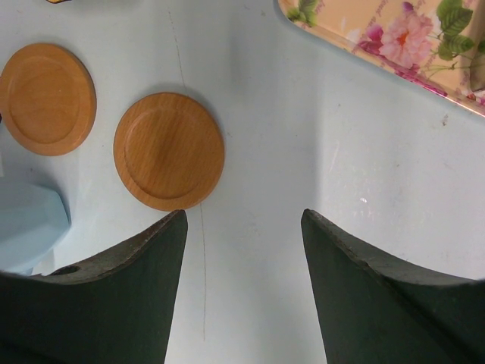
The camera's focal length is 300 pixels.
Moving the floral tray at [427, 41] horizontally to reach the tan coaster at [169, 143]: right or left?
Answer: left
Which direction in the image, down or up, should the tan coaster at [169, 143] be moved toward the floral tray at [427, 41]?
Answer: up
Would a 20cm advance of the gripper leave its fingertips short of the spot where they're even with the floral tray at [427, 41]?
Answer: no
